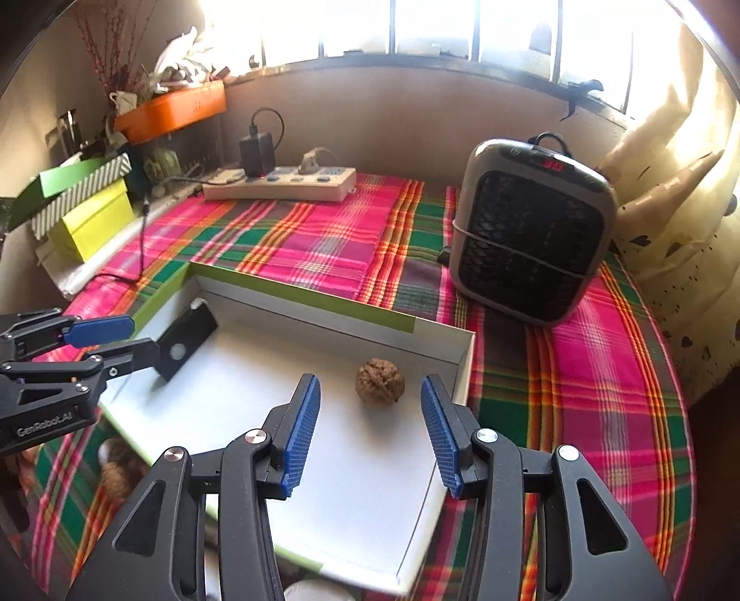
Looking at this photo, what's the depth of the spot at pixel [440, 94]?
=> Depth: 0.353 meters.
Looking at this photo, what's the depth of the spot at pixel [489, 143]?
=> Depth: 0.157 meters.
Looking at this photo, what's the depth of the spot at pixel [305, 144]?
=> Depth: 0.488 meters.
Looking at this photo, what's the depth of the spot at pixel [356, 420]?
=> Depth: 0.160 meters.
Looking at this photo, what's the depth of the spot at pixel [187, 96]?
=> Depth: 0.337 meters.
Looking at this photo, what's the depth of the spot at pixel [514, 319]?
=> Depth: 0.215 meters.
